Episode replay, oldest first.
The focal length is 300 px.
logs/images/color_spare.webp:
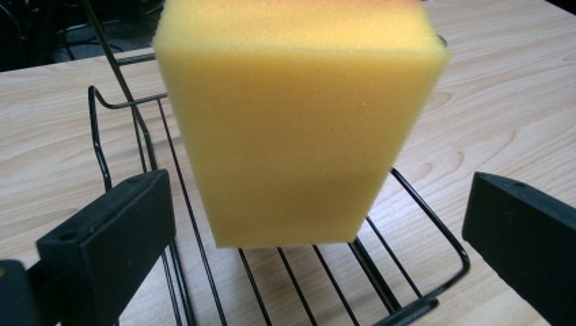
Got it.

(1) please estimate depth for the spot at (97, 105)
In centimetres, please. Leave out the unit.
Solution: 25.1
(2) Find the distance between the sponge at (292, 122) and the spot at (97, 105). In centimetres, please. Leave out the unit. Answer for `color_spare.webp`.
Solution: 24.0
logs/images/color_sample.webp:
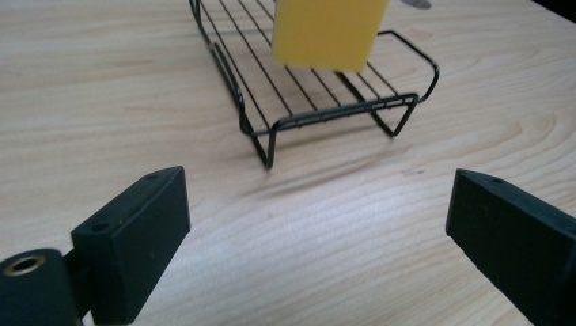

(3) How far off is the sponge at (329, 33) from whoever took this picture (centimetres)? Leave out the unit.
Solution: 19.5
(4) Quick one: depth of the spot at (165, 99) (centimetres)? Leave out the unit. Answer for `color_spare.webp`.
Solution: 25.9
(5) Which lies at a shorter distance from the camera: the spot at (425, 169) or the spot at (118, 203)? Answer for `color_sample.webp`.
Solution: spot at (118, 203)
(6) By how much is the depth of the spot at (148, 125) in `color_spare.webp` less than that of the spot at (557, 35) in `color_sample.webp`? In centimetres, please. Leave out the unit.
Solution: 18.2
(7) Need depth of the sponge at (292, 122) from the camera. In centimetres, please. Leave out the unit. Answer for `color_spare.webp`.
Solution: 8.2
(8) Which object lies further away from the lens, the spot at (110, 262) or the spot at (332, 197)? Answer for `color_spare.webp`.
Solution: spot at (332, 197)
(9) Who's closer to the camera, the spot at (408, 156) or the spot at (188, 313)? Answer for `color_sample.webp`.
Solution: spot at (188, 313)
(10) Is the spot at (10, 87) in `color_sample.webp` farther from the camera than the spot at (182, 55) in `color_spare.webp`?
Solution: yes
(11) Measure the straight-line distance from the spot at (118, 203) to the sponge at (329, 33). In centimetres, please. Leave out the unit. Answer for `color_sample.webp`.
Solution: 17.1
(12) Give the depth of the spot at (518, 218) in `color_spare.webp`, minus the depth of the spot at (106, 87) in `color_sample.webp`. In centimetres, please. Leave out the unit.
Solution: -15.3
